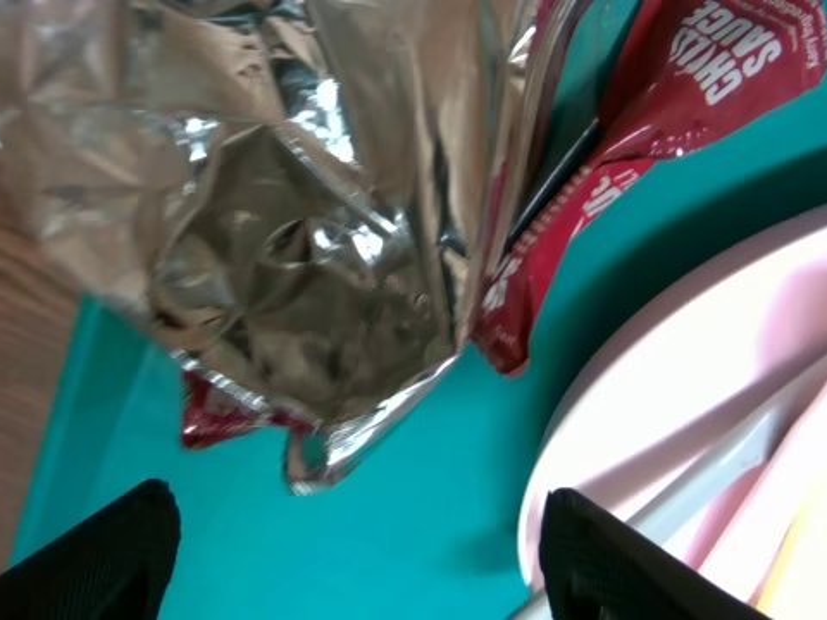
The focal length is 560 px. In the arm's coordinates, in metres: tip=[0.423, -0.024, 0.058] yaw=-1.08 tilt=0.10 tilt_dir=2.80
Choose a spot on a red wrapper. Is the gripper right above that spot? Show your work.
Red wrapper: pixel (724, 57)
Spot straight below the gripper: (362, 437)
Gap right in the image ≈ 0.057 m
Gap up in the image ≈ 0.069 m
Image right, in the arm's axes = (cos(yaw), sin(yaw)) = (cos(-1.08), sin(-1.08)) = (0.471, -0.882)
Image up, in the arm's axes = (-sin(yaw), cos(yaw)) = (0.882, 0.471)
Move = gap right × image right + gap up × image up = 0.057 × (0.471, -0.882) + 0.069 × (0.882, 0.471) = (0.088, -0.018) m
Goal = tip + move = (0.423, -0.024) + (0.088, -0.018) = (0.511, -0.042) m
Length of the move = √(0.088² + (-0.018)²) = 0.090 m
Lined up (within 0.02 m)? 0.090 ≥ 0.02, so no
